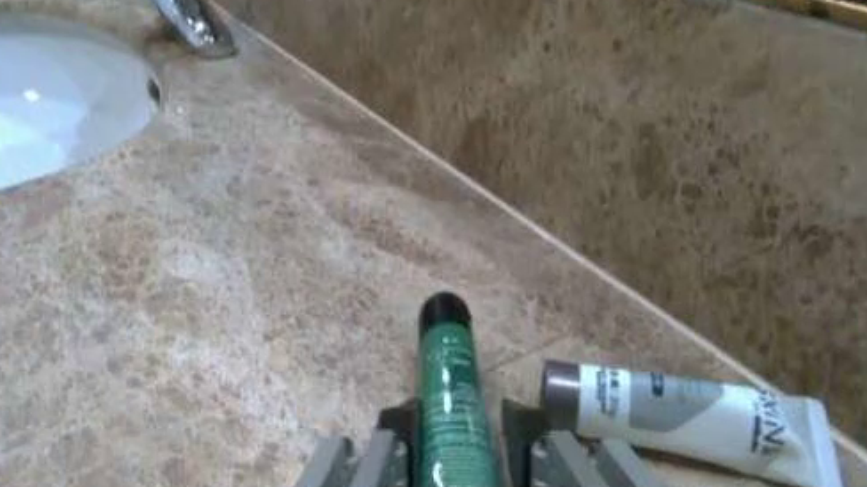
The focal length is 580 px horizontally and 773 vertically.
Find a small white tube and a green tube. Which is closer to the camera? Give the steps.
Small white tube: at (770, 434), depth ≈ 21.9 cm
Green tube: at (457, 450), depth ≈ 19.1 cm
Comparison: 19.1 < 21.9
Closer: green tube
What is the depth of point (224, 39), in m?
0.576
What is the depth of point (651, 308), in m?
0.306
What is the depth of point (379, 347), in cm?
27.1
